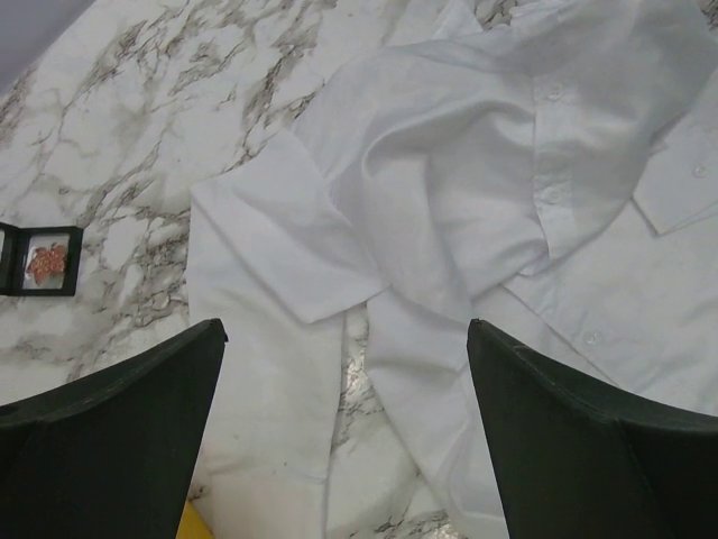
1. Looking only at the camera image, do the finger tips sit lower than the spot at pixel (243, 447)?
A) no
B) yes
A
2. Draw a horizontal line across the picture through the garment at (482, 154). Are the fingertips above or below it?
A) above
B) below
B
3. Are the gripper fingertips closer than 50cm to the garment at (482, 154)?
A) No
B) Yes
B
